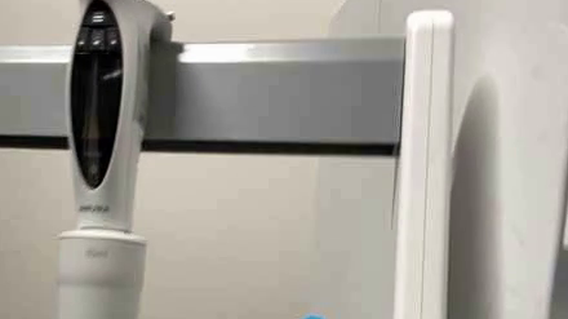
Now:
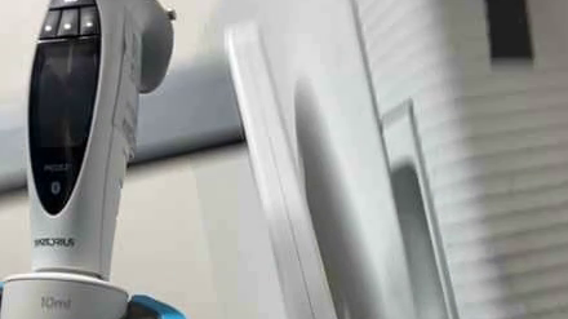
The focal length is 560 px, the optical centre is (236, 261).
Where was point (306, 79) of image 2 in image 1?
[491, 87]
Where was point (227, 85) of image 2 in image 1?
[396, 81]
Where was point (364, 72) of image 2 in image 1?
out of view
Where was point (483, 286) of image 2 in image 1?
out of view
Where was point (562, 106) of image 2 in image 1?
out of view
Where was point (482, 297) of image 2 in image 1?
out of view
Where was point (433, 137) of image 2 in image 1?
out of view
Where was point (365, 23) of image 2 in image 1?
out of view
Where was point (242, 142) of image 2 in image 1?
[393, 153]
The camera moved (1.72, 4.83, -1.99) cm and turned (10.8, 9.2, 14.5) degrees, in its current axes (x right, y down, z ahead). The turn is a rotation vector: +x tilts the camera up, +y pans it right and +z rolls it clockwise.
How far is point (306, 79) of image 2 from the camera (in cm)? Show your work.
Match in image 1: (491, 87)
Lens distortion: small
Corrected for the turn = (491, 87) rotated by (-10.8, -9.2, -14.5) degrees = (348, 161)
Disparity in y = 161 - 79 = 82 px
Pixels from centre = 161 - 261 = -100 px
Depth = (focal length * move down - pixels from centre * move ahead) / disparity = (560 * 4.83 - (-100) * (-1.99)) / 82 = (2704.8 - 199) / 82 = 2505.8 / 82 = 30.6 cm
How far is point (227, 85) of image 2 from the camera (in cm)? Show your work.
Match in image 1: (396, 81)
Lens distortion: small
Corrected for the turn = (396, 81) rotated by (-10.8, -9.2, -14.5) degrees = (265, 174)
Disparity in y = 174 - 85 = 89 px
Pixels from centre = 174 - 261 = -87 px
Depth = (focal length * move down - pixels from centre * move ahead) / disparity = (560 * 4.83 - (-87) * (-1.99)) / 89 = (2704.8 - 173.13) / 89 = 2531.67 / 89 = 28.4 cm
